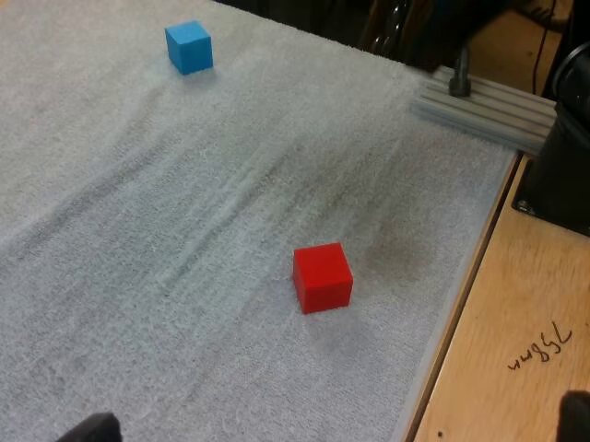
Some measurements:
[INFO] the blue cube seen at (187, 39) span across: 2 inches
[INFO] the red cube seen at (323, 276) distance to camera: 17 inches
